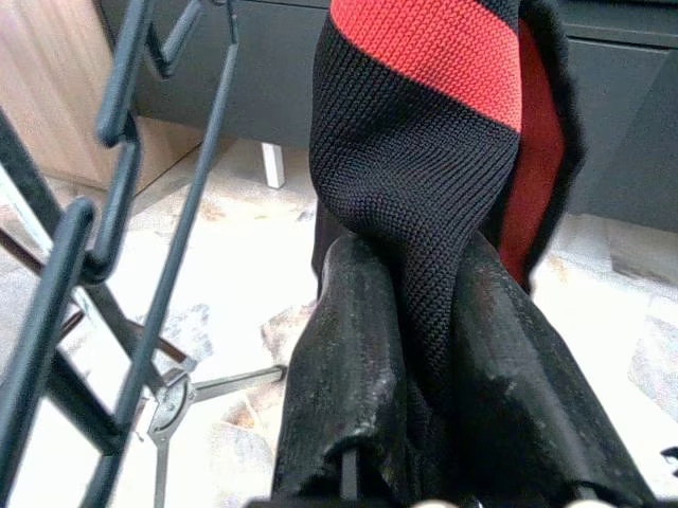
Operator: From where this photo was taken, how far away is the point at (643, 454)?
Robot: That's 29.6 inches.
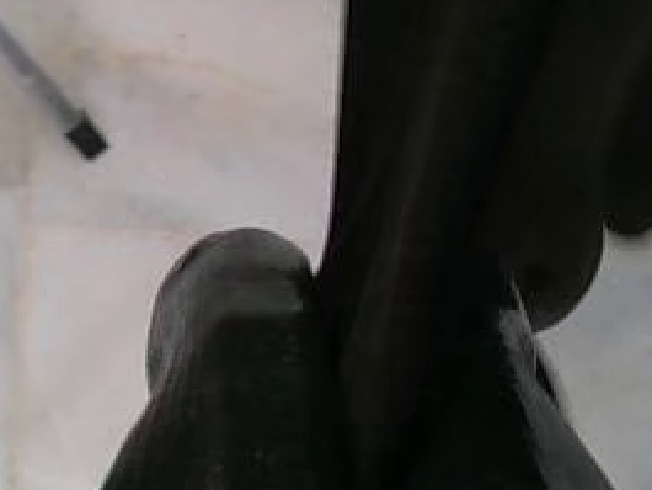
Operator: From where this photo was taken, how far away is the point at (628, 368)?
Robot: That's 28.3 inches.
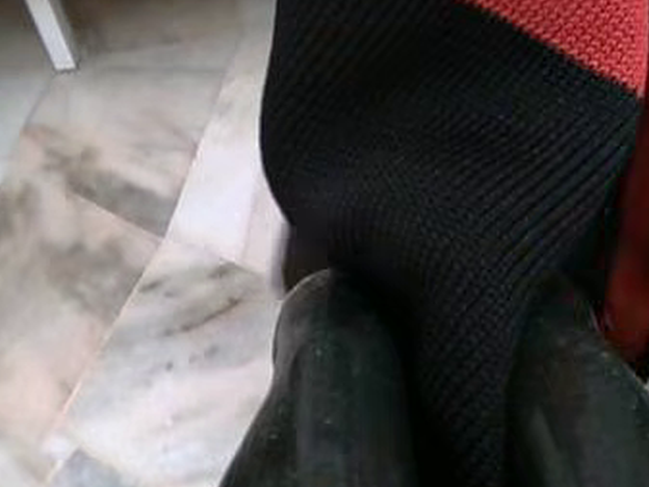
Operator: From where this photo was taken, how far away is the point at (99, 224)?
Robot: That's 44.5 inches.
